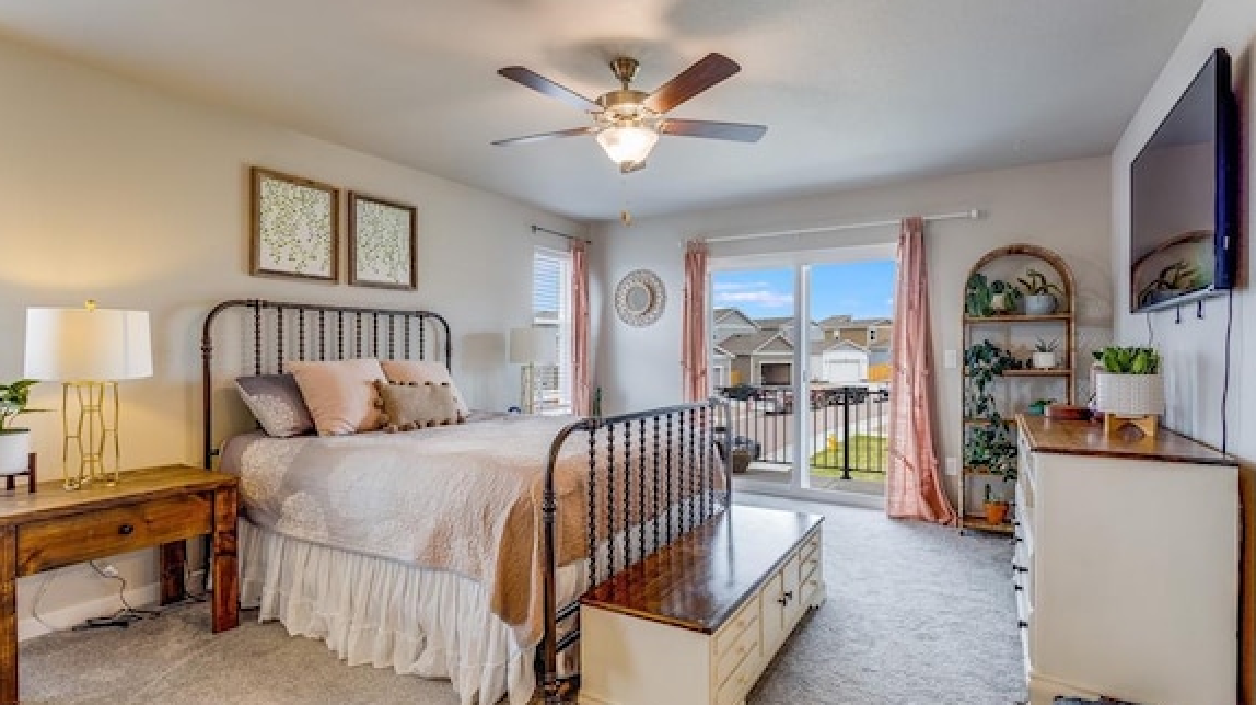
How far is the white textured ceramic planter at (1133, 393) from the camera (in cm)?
233.4
